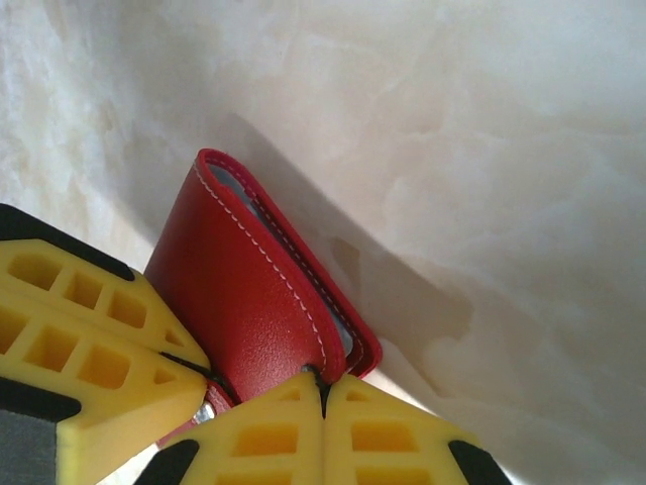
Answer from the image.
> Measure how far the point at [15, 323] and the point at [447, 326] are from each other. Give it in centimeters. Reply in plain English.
The real-world distance between the point at [15, 323] and the point at [447, 326] is approximately 9.6 cm.
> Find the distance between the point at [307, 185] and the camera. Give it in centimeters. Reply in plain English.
The point at [307, 185] appears at a camera distance of 10.8 cm.
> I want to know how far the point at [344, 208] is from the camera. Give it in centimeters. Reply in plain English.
The range from the camera to the point at [344, 208] is 10.2 cm.
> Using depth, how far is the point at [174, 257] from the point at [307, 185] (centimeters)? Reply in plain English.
Taking depth into account, the point at [174, 257] and the point at [307, 185] are 4.6 cm apart.
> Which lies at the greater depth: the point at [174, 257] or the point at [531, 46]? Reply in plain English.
Ranking the point at [174, 257] and the point at [531, 46] by depth, the farther comes out as the point at [174, 257].
